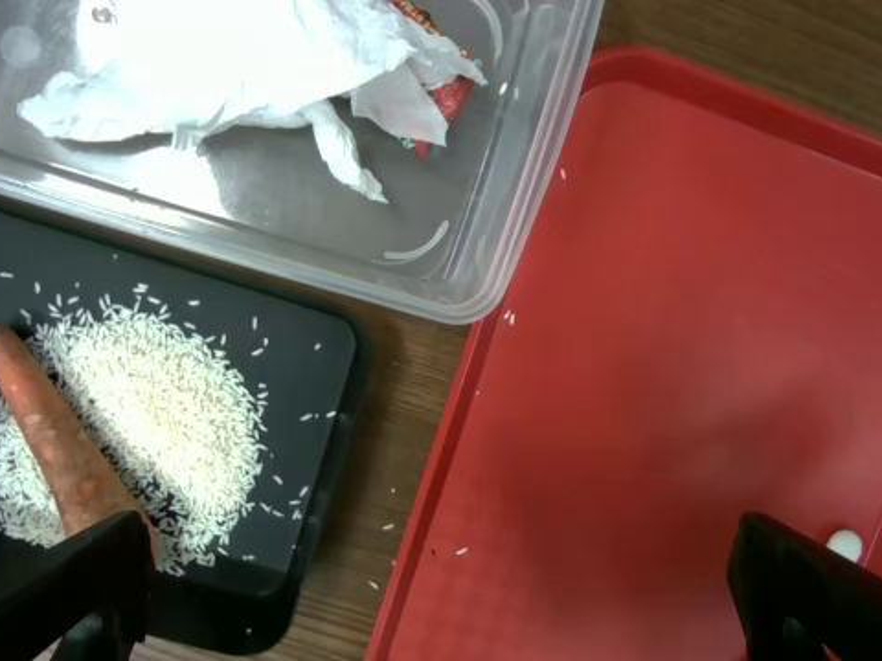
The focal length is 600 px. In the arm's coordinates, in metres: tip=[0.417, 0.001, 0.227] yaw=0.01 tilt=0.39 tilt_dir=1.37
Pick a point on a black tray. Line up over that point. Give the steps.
Black tray: at (300, 369)
Going straight down, the gripper lands at: (407, 359)
Gap right in the image: about -0.058 m
Gap up in the image: about -0.005 m
Image right, in the arm's axes = (cos(yaw), sin(yaw)) = (cos(0.01), sin(0.01)) = (1.000, 0.010)
Image up, in the arm's axes = (-sin(yaw), cos(yaw)) = (-0.010, 1.000)
Move = gap right * image right + gap up * image up = -0.058 * (1.000, 0.010) + (-0.005) * (-0.010, 1.000) = (-0.058, -0.006) m
Target = tip + move = (0.417, 0.001) + (-0.058, -0.006) = (0.359, -0.005) m
Length of the move = sqrt((-0.058)^2 + (-0.006)^2) = 0.058 m
Lined up before moving (within 0.02 m)? 0.058 >= 0.02, so no
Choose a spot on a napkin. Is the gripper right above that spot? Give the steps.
Napkin: at (226, 76)
Going straight down, the gripper lands at: (407, 359)
Gap right in the image: about -0.088 m
Gap up in the image: about 0.140 m
Image right, in the arm's axes = (cos(yaw), sin(yaw)) = (cos(0.01), sin(0.01)) = (1.000, 0.010)
Image up, in the arm's axes = (-sin(yaw), cos(yaw)) = (-0.010, 1.000)
Move = gap right * image right + gap up * image up = -0.088 * (1.000, 0.010) + 0.140 * (-0.010, 1.000) = (-0.089, 0.139) m
Target = tip + move = (0.417, 0.001) + (-0.089, 0.139) = (0.328, 0.140) m
Length of the move = sqrt((-0.089)^2 + 0.139^2) = 0.165 m
Lined up (within 0.02 m)? 0.165 >= 0.02, so no
